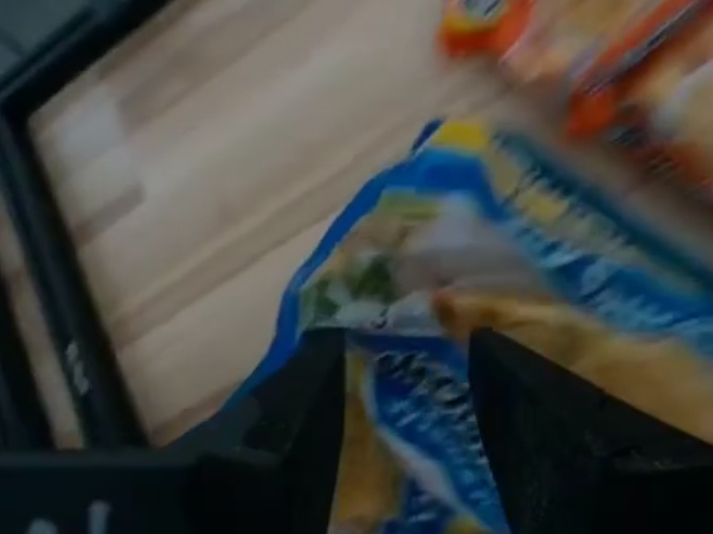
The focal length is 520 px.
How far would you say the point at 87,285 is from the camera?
291 millimetres

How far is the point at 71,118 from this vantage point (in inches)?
12.60

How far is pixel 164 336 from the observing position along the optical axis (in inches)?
10.73

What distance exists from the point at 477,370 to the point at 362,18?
23.4 cm

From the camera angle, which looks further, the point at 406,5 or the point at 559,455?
the point at 406,5

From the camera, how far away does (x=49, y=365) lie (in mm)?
294

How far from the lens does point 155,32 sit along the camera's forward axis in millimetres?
315

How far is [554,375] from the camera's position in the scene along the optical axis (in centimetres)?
8.1

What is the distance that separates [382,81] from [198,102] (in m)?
0.107

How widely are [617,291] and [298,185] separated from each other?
18.1cm

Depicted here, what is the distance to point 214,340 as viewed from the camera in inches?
10.42

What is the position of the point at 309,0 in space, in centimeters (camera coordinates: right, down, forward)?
(-2.6, -14.8, 28.8)

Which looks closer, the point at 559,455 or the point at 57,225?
the point at 559,455

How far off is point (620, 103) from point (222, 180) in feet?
0.633

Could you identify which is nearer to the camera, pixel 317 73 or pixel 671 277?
pixel 671 277

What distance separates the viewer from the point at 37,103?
327 mm

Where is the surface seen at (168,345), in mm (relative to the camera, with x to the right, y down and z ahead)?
(-97, 40, 271)

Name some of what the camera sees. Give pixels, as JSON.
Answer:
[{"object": "blue-trimmed packet", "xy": [493, 277]}]
